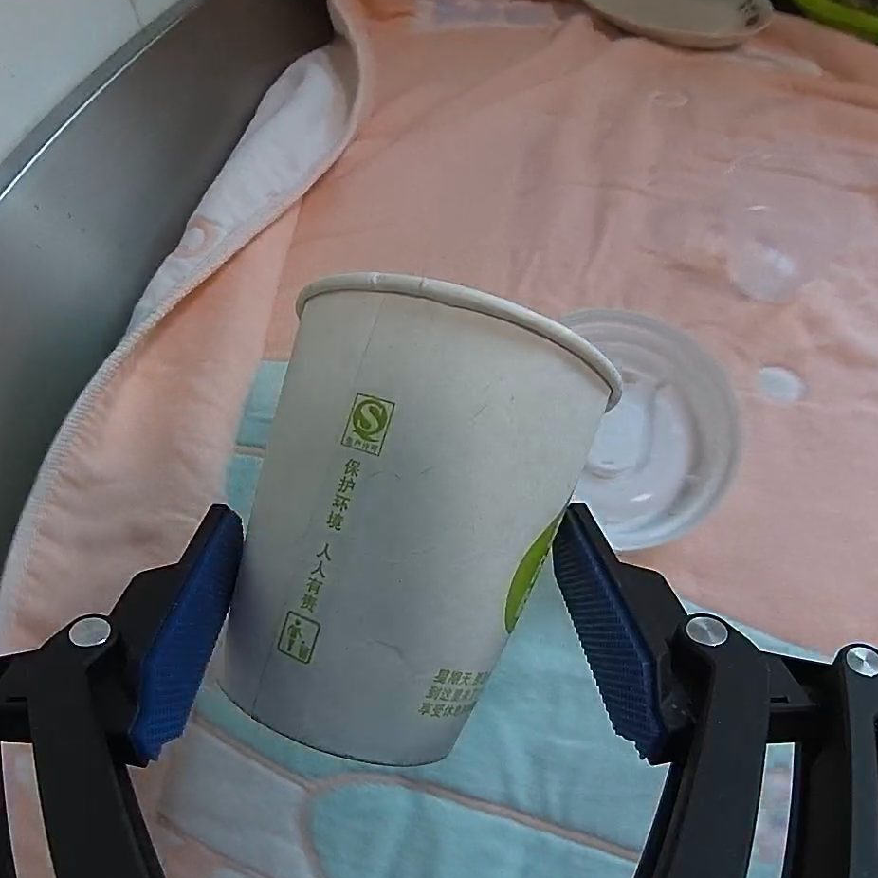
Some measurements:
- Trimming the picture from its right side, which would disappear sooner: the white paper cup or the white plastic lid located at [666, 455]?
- the white plastic lid
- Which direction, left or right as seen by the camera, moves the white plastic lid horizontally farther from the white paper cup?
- right
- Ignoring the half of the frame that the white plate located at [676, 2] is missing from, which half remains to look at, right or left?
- right
